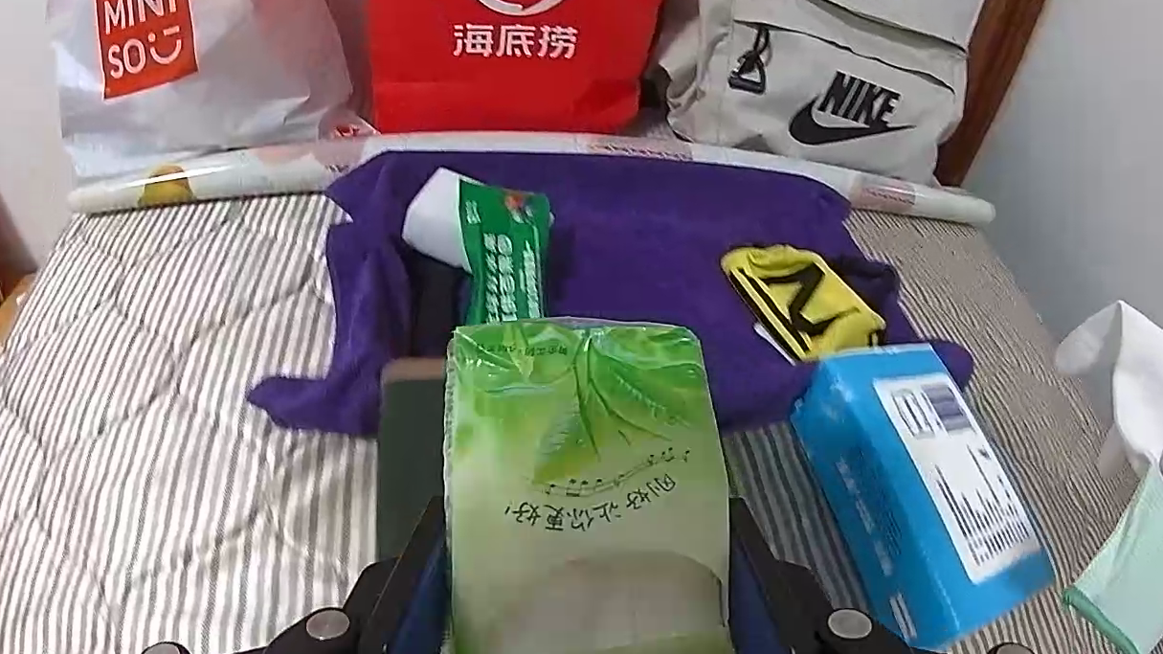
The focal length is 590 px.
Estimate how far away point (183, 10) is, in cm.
26.4
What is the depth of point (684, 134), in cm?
50.3
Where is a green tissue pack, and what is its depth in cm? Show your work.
Pixel: (587, 481)
Edges: (447, 514), (727, 512)
Span in the image = √((727 - 447)² + (514 - 512)²) = 280 px
Real span ≈ 5.3 cm
Distance = focal length × real span / span in the image = 590 × 5.3 / 280 = 11.2 cm
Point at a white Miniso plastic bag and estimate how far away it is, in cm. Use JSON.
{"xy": [189, 13], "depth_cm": 26.8}
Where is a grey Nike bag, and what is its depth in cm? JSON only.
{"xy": [763, 65], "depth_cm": 44.3}
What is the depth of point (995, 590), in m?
0.201
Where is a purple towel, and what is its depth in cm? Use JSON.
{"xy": [640, 230], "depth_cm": 41.1}
